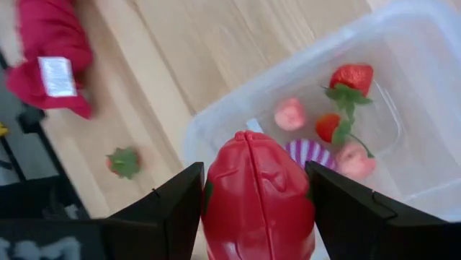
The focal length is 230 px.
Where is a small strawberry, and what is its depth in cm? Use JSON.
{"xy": [122, 162], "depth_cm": 26.9}
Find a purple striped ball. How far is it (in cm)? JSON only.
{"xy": [306, 151], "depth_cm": 19.0}
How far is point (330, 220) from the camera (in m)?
0.081
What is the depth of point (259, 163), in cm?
8.0
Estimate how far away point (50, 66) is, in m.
0.258
